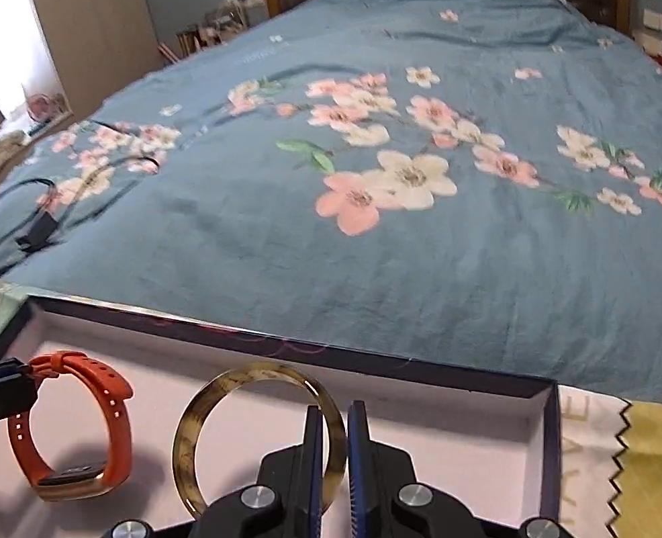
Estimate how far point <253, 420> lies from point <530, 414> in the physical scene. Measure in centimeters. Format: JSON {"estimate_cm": 11.8}
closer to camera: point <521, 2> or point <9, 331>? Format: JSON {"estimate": "point <9, 331>"}
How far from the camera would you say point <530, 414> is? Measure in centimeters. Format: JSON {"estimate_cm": 14.2}
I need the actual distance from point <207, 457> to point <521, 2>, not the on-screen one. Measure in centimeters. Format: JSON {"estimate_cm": 171.6}
